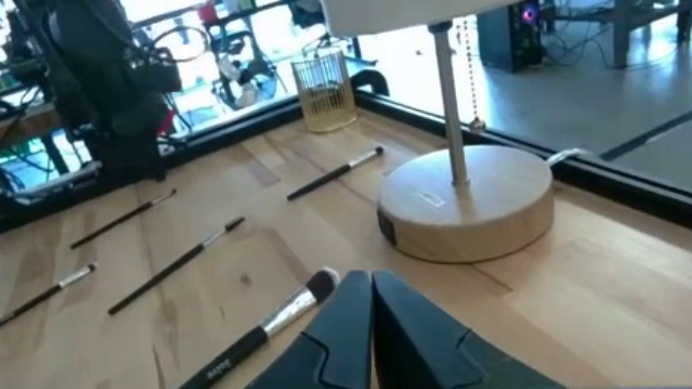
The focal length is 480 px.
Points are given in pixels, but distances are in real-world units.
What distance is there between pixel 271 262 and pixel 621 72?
10.549 feet

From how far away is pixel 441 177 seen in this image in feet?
1.356

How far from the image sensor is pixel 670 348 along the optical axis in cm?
25.4

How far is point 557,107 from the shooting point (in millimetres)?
2752

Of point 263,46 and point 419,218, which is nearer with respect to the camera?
point 419,218

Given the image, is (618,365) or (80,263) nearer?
(618,365)

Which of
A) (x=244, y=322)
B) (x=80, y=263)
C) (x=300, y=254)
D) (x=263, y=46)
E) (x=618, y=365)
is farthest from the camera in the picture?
(x=263, y=46)

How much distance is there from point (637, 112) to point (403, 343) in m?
2.808

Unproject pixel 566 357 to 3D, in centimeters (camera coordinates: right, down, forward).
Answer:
(12.1, 9.0, 26.4)

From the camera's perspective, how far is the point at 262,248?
0.441m

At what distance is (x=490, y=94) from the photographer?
10.462 feet

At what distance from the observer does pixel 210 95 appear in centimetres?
391.4

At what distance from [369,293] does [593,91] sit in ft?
10.274

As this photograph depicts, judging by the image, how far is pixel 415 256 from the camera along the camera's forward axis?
1.228 feet

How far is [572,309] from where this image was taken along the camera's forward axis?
11.55 inches

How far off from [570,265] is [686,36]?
147.80 inches

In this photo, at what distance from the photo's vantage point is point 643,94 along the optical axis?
2.627m

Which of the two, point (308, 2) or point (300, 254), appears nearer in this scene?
point (300, 254)

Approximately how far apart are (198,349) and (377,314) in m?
0.285

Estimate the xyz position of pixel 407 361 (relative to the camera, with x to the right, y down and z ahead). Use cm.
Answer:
(1.0, 2.6, 7.5)

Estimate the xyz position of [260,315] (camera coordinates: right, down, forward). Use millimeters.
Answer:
(-64, 90, 355)

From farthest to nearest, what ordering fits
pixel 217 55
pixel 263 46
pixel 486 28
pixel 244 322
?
pixel 263 46 → pixel 217 55 → pixel 486 28 → pixel 244 322

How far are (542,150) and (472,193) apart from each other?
0.385 ft
